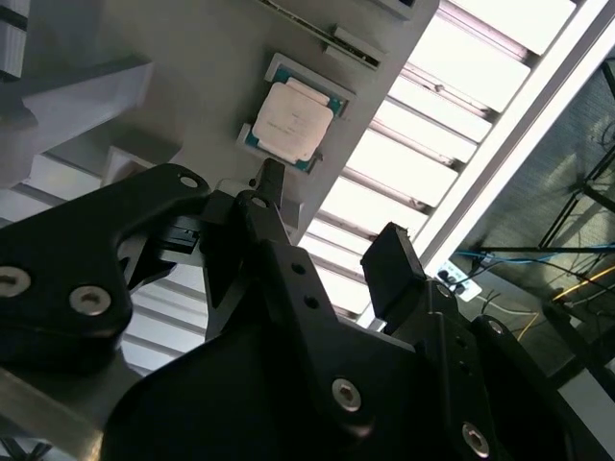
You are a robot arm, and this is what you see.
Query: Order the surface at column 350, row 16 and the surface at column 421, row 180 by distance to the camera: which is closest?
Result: The surface at column 350, row 16.
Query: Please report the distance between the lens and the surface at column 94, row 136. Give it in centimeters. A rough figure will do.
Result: 26cm.
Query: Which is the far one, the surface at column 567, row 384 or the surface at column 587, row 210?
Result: The surface at column 567, row 384.
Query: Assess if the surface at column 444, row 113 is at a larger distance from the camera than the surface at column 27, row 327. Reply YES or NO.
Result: YES.
